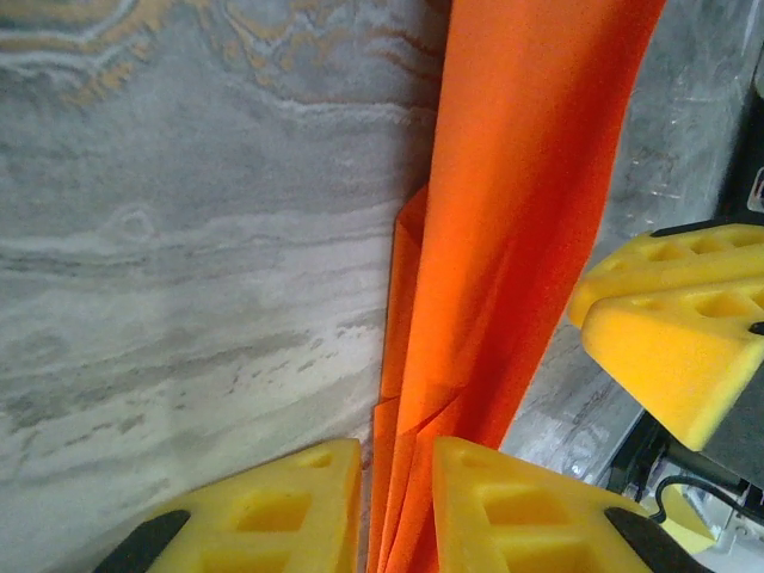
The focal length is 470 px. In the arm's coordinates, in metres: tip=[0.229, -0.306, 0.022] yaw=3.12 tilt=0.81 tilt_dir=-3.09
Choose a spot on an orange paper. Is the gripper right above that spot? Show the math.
Orange paper: pixel (494, 241)
Spot straight below the gripper: (365, 443)
Error right in the image ≈ 0.033 m
Error up in the image ≈ 0.038 m
Image right, in the arm's axes = (cos(yaw), sin(yaw)) = (cos(3.12), sin(3.12)) = (-1.000, 0.022)
Image up, in the arm's axes = (-sin(yaw), cos(yaw)) = (-0.022, -1.000)
Move = error right × image right + error up × image up = 0.033 × (-1.000, 0.022) + 0.038 × (-0.022, -1.000) = (-0.034, -0.037) m
Target = tip + move = (0.229, -0.306) + (-0.034, -0.037) = (0.195, -0.343) m
Length of the move = √((-0.034)² + (-0.037)²) = 0.050 m
Lined up (within 0.02 m)? 0.050 ≥ 0.02, so no
